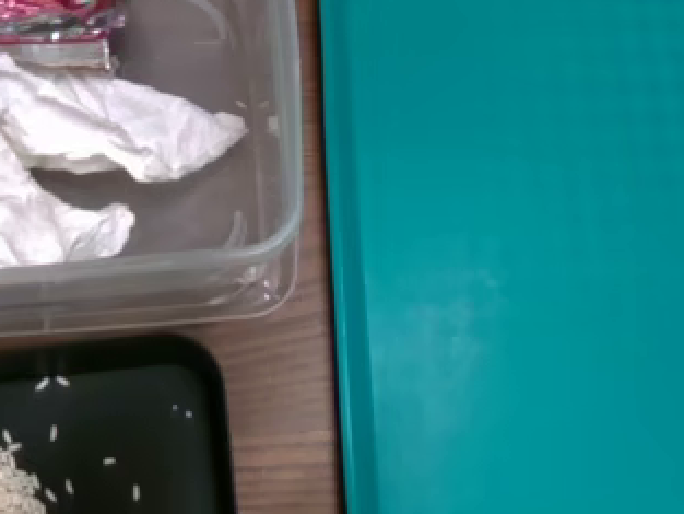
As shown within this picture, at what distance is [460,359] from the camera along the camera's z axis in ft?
1.121

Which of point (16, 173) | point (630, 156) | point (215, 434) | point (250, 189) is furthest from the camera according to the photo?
point (630, 156)

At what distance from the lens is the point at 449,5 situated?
1.276ft

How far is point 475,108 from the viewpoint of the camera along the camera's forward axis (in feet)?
1.232

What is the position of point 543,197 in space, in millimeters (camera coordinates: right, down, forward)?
(103, -30, 368)

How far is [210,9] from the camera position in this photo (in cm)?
36.8

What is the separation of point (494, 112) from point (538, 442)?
169 millimetres

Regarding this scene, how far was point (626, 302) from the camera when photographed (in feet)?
1.176

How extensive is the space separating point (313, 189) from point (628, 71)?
0.607 feet

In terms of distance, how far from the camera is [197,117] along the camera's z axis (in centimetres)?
32.5

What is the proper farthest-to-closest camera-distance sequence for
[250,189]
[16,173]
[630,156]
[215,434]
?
[630,156] > [250,189] > [215,434] > [16,173]

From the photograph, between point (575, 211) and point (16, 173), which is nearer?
point (16, 173)

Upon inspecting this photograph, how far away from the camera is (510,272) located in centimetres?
35.6

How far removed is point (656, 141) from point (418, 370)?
0.180 m

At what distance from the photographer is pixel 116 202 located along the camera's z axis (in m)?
0.332

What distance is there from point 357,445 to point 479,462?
0.060 meters

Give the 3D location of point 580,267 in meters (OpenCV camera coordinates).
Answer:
(0.120, 0.006, 0.360)

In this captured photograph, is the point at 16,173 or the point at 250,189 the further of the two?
the point at 250,189

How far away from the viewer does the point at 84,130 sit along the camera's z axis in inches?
11.86

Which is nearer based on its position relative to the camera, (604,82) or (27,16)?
(27,16)

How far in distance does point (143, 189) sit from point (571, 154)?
0.713 feet

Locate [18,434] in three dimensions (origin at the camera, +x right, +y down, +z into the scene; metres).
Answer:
(-0.144, 0.079, 0.309)

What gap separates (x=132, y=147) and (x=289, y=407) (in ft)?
0.445
